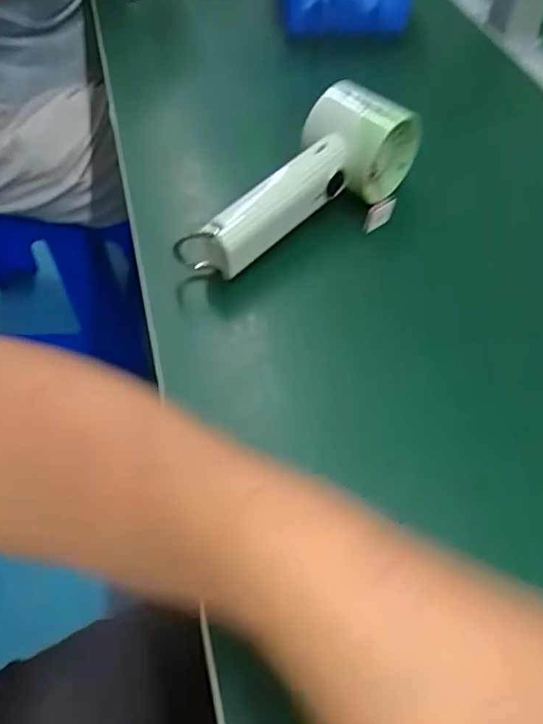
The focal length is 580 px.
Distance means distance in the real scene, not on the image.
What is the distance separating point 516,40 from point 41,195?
628 mm

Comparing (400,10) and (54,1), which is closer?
(400,10)

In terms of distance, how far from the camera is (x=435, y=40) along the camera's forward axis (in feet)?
1.849

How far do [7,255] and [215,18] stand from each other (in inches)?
23.96

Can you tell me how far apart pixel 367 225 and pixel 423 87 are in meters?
0.299

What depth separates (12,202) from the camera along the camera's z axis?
0.833 metres

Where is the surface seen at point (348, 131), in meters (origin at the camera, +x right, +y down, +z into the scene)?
(0.050, -0.151, 0.376)

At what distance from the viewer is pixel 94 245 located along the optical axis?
1.030 m

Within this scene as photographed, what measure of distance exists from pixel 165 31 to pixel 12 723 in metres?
0.679

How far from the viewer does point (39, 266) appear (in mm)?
1061

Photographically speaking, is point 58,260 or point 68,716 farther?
point 58,260

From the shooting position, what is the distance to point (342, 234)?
39.7 cm

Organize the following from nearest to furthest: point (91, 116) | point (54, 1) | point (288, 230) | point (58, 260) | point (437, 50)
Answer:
point (288, 230) < point (437, 50) < point (54, 1) < point (91, 116) < point (58, 260)

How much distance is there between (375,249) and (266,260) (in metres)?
0.079

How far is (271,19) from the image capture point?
57.6cm

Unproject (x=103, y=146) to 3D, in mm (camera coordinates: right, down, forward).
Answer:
(-217, -279, 750)

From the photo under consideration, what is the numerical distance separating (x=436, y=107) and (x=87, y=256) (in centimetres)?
66.9

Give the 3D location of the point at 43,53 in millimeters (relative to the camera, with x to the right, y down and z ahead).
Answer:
(-288, -389, 734)

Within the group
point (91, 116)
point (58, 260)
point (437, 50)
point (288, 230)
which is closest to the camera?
point (288, 230)

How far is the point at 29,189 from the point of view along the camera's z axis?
81.3 centimetres

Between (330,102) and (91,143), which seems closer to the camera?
(330,102)

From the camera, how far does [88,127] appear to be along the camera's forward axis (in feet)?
2.789

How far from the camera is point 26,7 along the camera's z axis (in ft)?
2.249
